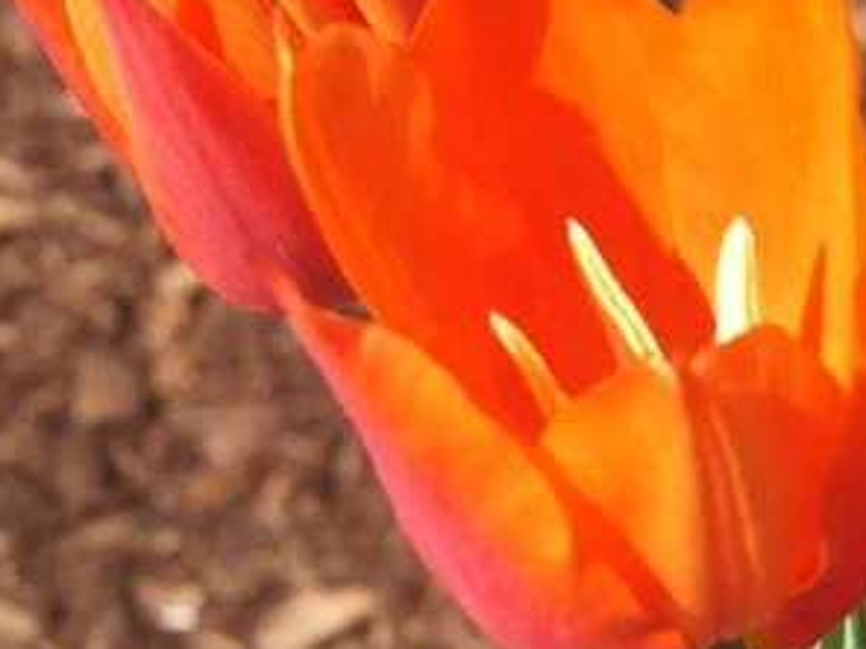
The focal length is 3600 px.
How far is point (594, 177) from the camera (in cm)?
36.8
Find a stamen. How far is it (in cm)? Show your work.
Location: (612, 301)
Edges: (568, 224), (650, 359)
Span in pixels = √((650 − 568)² + (359 − 224)²) = 158 px
Real span ≈ 1.6 cm
Distance from the camera = focal length × real span ÷ span in pixels = 3600 × 1.6 ÷ 158 = 36.5 cm
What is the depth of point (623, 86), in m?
0.36
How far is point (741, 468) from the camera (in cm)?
32.2
